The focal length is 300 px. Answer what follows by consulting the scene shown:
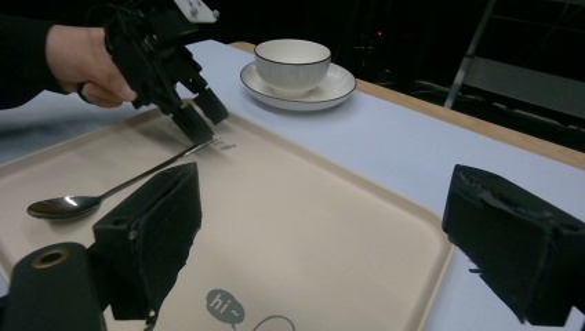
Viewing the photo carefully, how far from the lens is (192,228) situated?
8.7 cm

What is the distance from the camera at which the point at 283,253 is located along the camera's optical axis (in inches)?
9.69

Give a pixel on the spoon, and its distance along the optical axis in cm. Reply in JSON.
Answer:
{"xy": [72, 207], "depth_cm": 26.0}

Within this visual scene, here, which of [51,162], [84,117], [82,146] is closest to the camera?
[51,162]

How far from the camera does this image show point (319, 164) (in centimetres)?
33.5

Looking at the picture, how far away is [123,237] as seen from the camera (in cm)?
5.9

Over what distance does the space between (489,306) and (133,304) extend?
251mm

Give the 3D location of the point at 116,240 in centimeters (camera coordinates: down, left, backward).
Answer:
(1.5, 3.5, -6.0)

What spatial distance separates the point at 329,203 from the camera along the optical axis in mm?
294

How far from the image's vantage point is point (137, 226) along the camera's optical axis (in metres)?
0.061

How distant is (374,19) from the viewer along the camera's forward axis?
1.825 meters

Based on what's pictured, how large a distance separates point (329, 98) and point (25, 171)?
1.221ft

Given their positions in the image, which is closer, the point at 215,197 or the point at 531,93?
the point at 215,197

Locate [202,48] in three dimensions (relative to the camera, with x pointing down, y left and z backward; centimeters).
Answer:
(-24.7, 19.0, -63.4)

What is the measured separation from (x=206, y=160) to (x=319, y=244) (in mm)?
160

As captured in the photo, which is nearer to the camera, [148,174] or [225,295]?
[225,295]

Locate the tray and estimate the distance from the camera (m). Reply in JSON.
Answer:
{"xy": [311, 207], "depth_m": 0.288}

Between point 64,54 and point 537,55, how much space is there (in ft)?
6.263

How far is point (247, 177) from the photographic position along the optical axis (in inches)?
12.47
